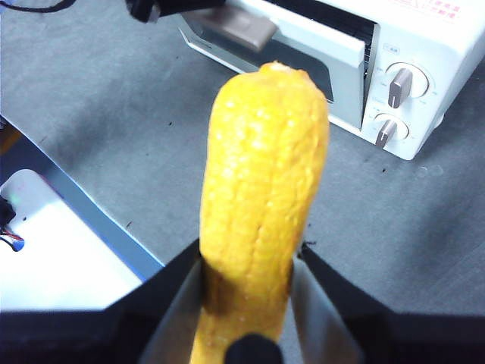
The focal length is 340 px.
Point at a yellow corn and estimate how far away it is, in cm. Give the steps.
Position in the image: (261, 190)
Edge pixels: (200, 209), (305, 220)
Apparent size = √((305 - 200)² + (220 - 209)²) = 106 px
Real size ≈ 3.3 cm
Distance from the camera = focal length · real size / apparent size = 340 · 3.3 / 106 = 10.6 cm
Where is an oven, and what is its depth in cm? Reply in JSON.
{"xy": [447, 45], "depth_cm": 23.6}
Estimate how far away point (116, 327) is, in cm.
5.6
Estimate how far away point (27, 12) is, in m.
0.686
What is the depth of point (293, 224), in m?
0.105
